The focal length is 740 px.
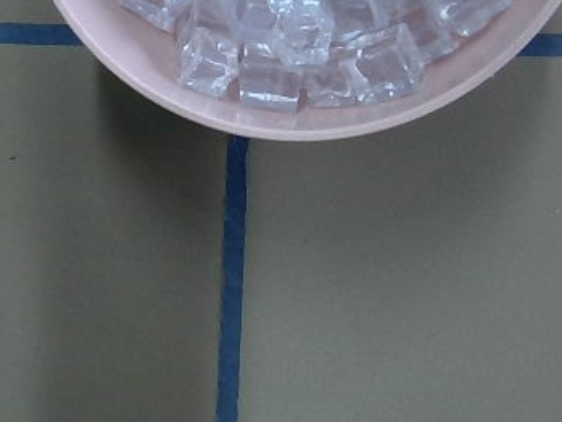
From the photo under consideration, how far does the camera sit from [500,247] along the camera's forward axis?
0.349 meters

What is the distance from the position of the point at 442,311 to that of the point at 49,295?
0.614ft

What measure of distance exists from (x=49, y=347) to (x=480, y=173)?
0.221 meters

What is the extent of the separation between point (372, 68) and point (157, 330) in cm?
16.4

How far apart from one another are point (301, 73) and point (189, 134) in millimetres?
82

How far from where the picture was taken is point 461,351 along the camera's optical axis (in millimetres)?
354

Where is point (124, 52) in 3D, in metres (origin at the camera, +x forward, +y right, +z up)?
(0.270, -0.058, 0.059)

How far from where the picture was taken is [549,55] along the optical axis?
0.342 m

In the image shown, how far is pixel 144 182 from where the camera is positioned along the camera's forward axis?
35.5cm

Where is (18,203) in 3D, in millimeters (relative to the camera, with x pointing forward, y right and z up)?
(359, -128, 3)

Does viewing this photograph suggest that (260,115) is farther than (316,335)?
No

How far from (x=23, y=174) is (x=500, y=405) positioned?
0.249 m

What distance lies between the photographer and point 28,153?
357mm

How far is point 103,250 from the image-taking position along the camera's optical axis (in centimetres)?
35.8

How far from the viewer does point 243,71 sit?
0.953 feet

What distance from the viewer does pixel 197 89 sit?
0.937ft

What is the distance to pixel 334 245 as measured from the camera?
13.89 inches

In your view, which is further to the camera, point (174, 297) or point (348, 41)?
point (174, 297)

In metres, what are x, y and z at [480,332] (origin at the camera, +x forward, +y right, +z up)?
(0.353, 0.091, -0.055)

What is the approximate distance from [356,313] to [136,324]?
0.105m
